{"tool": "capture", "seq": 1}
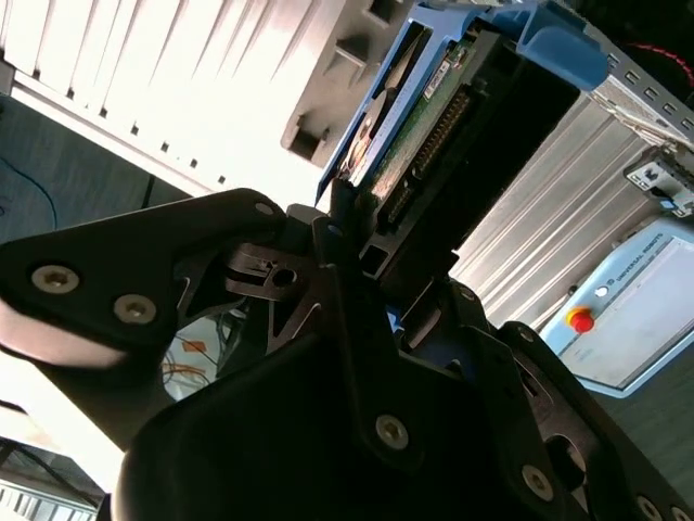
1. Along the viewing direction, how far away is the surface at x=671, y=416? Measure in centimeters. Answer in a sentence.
The photo places the surface at x=671, y=416 at a depth of 209 cm.
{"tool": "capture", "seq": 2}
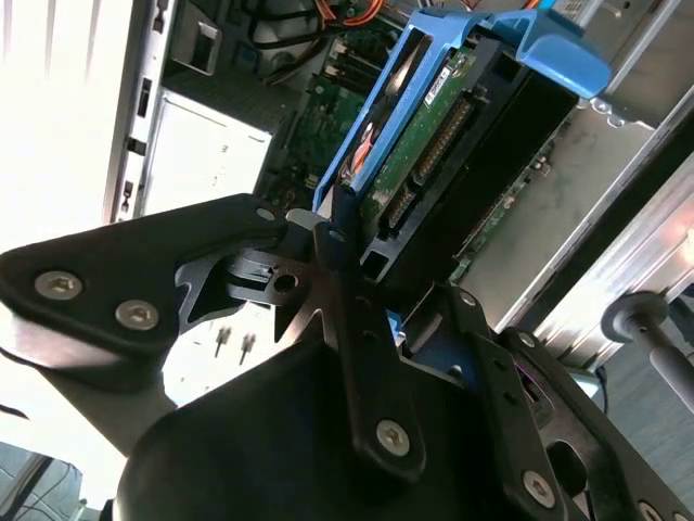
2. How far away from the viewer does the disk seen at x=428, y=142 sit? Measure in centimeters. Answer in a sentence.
From where the picture was taken, the disk seen at x=428, y=142 is about 12 cm away.
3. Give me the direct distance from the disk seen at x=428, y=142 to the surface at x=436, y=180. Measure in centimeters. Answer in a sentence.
Taking depth into account, the disk seen at x=428, y=142 and the surface at x=436, y=180 are 1 cm apart.
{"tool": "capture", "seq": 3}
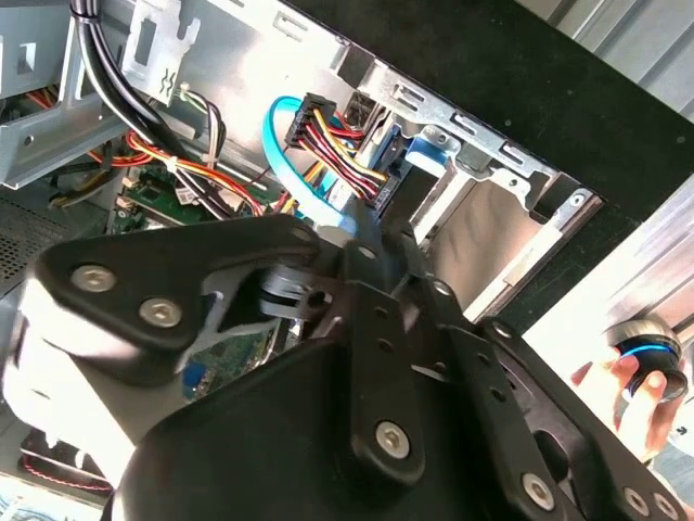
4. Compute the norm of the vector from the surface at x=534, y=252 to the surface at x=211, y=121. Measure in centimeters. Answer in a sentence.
The straight-line distance between the surface at x=534, y=252 and the surface at x=211, y=121 is 21 cm.
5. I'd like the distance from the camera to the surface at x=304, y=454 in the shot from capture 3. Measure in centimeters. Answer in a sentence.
The camera sees the surface at x=304, y=454 in the shot from capture 3 at a depth of 7 cm.
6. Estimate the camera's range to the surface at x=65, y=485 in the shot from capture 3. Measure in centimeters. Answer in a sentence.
By my estimate, the surface at x=65, y=485 in the shot from capture 3 is 33 cm from the camera.
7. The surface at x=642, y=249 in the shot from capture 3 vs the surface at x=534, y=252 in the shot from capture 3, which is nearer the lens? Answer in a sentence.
Measured from the camera, the closer of the surface at x=642, y=249 in the shot from capture 3 and the surface at x=534, y=252 in the shot from capture 3 is the surface at x=534, y=252 in the shot from capture 3.
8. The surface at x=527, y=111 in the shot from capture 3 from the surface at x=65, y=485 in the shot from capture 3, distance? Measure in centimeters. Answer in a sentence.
The real-world distance between the surface at x=527, y=111 in the shot from capture 3 and the surface at x=65, y=485 in the shot from capture 3 is approximately 40 cm.
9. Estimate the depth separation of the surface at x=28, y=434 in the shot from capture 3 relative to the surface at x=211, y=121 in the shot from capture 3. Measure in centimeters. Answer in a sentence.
The extra depth of the surface at x=28, y=434 in the shot from capture 3 over the surface at x=211, y=121 in the shot from capture 3 is 6 cm.
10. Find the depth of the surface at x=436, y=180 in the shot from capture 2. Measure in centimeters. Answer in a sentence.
The surface at x=436, y=180 in the shot from capture 2 lies at roughly 12 cm from the camera.
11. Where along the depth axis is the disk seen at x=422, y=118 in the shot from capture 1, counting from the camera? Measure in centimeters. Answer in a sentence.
The disk seen at x=422, y=118 in the shot from capture 1 has a depth from the camera of 13 cm.
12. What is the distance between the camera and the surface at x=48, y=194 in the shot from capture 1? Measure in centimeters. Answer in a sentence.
The photo places the surface at x=48, y=194 in the shot from capture 1 at a depth of 146 cm.
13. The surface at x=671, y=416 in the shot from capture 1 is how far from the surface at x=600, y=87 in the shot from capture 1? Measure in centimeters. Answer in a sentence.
The real-world distance between the surface at x=600, y=87 in the shot from capture 1 and the surface at x=671, y=416 in the shot from capture 1 is approximately 237 cm.
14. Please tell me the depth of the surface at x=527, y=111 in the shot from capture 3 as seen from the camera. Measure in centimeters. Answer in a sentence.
The depth of the surface at x=527, y=111 in the shot from capture 3 is 15 cm.
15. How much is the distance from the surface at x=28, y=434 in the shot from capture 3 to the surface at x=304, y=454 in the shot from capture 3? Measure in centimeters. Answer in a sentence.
The 3D distance between the surface at x=28, y=434 in the shot from capture 3 and the surface at x=304, y=454 in the shot from capture 3 comes to 38 cm.
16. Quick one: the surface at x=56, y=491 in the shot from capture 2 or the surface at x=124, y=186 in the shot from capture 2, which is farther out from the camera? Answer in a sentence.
Ranking the surface at x=124, y=186 in the shot from capture 2 and the surface at x=56, y=491 in the shot from capture 2 by depth, the farther comes out as the surface at x=56, y=491 in the shot from capture 2.
